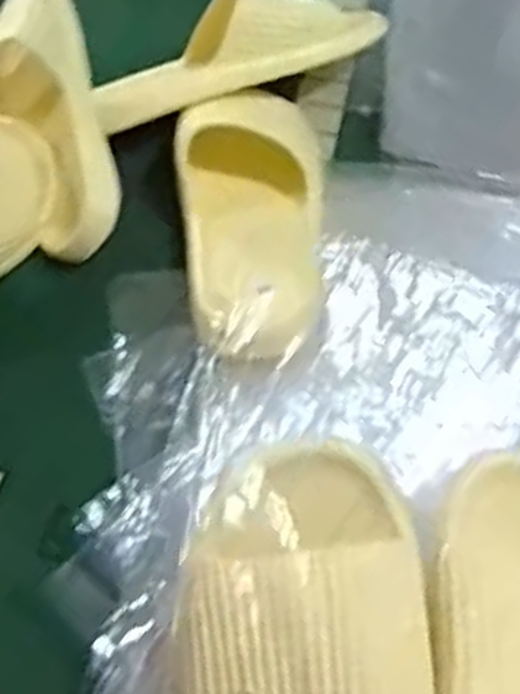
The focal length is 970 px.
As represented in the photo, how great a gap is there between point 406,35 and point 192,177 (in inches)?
9.31

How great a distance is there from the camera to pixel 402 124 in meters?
0.731

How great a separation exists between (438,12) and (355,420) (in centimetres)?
41.9

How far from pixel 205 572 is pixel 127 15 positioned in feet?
2.077

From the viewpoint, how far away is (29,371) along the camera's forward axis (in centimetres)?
59.6

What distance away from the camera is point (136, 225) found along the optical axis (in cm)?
67.7

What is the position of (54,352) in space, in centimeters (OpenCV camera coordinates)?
(-12.9, 0.4, 60.4)

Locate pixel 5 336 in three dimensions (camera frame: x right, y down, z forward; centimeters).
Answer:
(-16.3, -0.6, 61.1)

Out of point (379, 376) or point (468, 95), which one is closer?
point (379, 376)

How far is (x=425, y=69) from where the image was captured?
75.1 centimetres

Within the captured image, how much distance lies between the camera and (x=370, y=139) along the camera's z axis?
735 millimetres

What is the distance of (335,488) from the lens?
461 millimetres

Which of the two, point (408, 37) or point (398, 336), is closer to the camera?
point (398, 336)

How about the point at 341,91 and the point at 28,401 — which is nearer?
the point at 28,401

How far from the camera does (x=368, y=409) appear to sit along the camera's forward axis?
1.668 ft

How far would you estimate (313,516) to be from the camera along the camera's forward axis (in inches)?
18.19

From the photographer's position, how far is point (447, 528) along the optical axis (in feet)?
1.496

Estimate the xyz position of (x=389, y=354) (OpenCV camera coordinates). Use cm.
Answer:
(6.7, 0.3, 52.0)

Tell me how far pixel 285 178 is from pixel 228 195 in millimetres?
41

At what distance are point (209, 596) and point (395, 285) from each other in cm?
19.4

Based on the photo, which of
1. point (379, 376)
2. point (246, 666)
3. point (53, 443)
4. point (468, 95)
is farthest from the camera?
point (468, 95)

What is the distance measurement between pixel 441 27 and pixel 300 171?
0.211m

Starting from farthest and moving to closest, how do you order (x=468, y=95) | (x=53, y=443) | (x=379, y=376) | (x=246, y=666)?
1. (x=468, y=95)
2. (x=53, y=443)
3. (x=379, y=376)
4. (x=246, y=666)
